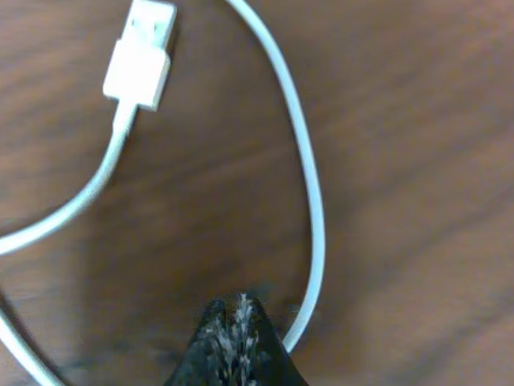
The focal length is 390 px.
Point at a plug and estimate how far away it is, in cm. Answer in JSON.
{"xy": [139, 66], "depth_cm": 9.7}
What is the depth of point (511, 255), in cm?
10.0
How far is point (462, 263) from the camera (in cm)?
10.0
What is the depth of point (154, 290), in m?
0.097
